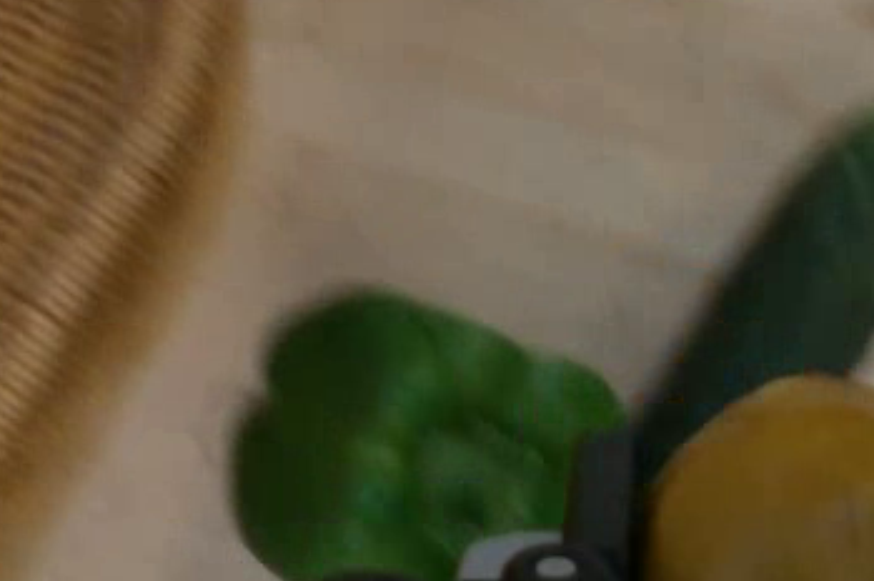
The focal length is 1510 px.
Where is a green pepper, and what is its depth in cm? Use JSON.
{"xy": [409, 437], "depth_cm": 30.5}
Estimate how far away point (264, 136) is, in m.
0.41
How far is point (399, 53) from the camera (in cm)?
41.7
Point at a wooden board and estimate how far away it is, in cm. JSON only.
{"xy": [554, 23], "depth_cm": 41.3}
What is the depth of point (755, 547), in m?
0.15
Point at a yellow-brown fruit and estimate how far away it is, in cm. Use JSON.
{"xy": [827, 529], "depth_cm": 15.1}
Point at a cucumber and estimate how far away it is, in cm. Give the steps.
Position in the image: (805, 299)
Opposite edges: (739, 259), (864, 347)
Size in pixels = √((864 - 739)² + (347 - 259)²) = 153 px
Physical size ≈ 3.5 cm
Depth = focal length × physical size / size in pixels = 1510 × 3.5 / 153 = 34.5 cm
